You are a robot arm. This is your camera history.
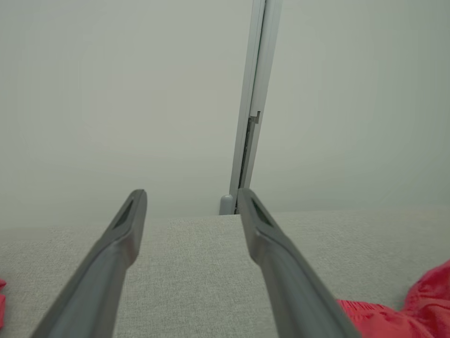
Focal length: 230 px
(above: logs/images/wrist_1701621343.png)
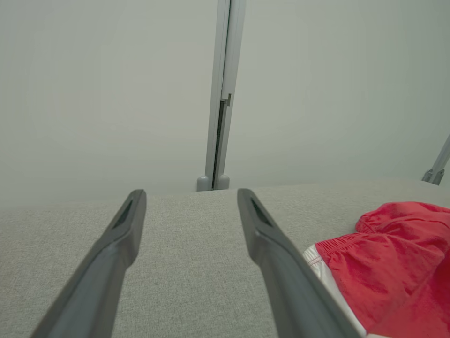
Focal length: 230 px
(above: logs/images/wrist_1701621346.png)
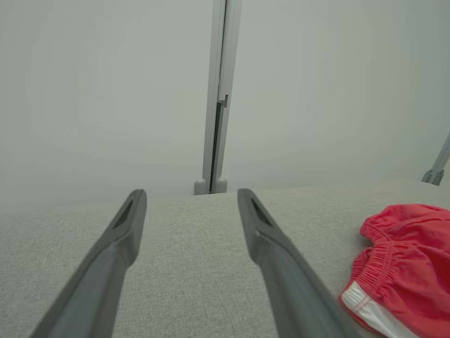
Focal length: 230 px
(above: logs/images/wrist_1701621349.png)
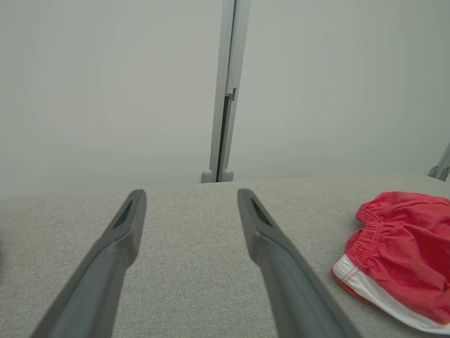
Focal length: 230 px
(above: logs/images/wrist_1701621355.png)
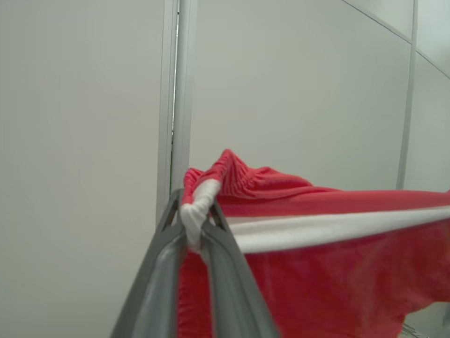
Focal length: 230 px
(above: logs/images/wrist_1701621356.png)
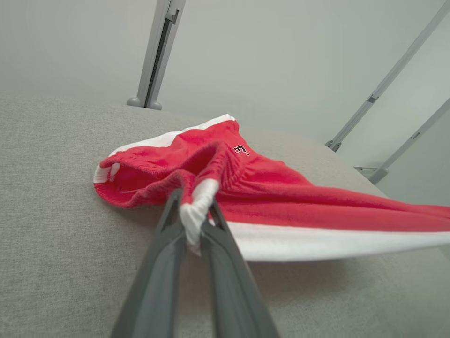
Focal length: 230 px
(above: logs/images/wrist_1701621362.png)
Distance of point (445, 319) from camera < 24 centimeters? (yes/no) No
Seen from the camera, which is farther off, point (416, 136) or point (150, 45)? Point (416, 136)
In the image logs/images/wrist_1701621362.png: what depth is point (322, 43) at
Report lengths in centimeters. 86.8 centimeters
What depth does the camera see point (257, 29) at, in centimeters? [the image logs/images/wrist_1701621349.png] 62.8 centimeters
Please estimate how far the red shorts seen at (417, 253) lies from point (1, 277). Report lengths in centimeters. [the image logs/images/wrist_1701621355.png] 42.2 centimeters
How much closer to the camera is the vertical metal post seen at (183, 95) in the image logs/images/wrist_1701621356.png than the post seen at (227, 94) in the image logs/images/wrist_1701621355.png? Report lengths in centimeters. 23.8 centimeters
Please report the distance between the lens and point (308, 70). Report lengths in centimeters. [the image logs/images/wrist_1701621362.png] 92.7 centimeters
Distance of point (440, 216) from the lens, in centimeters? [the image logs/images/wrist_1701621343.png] 49.6 centimeters
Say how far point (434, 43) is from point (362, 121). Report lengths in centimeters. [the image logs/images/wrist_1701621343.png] 29.0 centimeters
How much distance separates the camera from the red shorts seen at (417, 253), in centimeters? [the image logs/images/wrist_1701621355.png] 23.2 centimeters
